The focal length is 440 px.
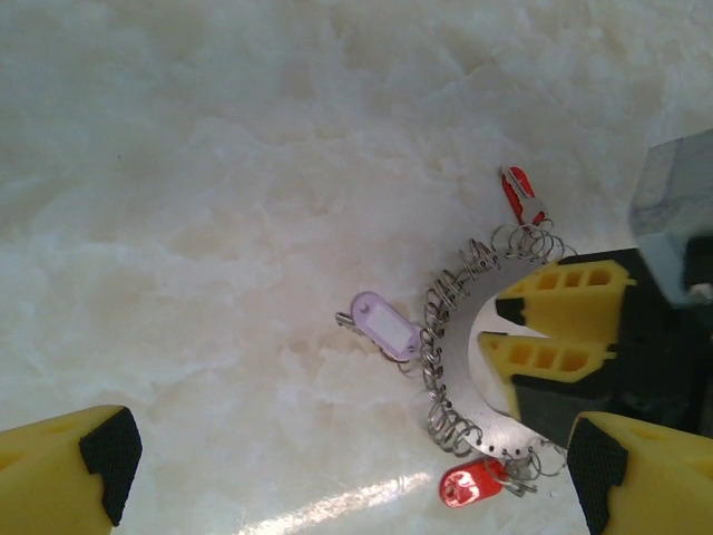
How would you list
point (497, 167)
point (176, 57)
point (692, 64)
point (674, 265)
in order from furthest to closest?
point (692, 64) → point (497, 167) → point (176, 57) → point (674, 265)

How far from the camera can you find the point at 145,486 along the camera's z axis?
20.2 centimetres

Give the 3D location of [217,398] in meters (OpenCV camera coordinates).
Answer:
(-0.065, 0.063, 0.218)

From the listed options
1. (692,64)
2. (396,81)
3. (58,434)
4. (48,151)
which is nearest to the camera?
(58,434)

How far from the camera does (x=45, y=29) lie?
0.653 feet

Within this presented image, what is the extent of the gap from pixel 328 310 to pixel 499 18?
249 millimetres

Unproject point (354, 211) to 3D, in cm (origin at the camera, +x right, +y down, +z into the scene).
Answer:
(0.3, -3.5, 25.7)

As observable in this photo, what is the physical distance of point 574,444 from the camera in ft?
0.304

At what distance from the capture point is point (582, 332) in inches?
8.06

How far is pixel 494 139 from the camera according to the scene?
1.000 feet

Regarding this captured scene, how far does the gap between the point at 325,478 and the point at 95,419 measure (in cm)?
18.0

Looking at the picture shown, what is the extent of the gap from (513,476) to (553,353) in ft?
0.484

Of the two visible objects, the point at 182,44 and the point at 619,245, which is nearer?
the point at 182,44

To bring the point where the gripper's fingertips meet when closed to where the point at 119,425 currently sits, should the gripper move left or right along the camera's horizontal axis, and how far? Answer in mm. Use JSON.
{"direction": "left", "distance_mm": 48}

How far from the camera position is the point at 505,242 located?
0.302 meters

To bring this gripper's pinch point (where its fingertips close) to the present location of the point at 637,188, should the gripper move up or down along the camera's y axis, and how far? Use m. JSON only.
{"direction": "up", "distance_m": 0.059}

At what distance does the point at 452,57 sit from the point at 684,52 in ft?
0.917

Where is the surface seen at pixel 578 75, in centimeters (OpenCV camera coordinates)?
(18.4, -15.6, 34.7)

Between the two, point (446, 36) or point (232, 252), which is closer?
point (232, 252)

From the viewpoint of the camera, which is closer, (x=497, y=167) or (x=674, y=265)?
(x=674, y=265)

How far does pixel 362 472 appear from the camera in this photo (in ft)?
0.808

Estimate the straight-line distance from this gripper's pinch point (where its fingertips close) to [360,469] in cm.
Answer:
17.1

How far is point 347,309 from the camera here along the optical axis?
25.0 cm

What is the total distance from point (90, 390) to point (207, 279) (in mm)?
72

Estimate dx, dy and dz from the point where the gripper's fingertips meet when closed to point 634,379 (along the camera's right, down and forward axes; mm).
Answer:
(99, 4, 58)

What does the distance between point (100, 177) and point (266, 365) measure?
4.77 inches

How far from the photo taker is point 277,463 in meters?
0.227
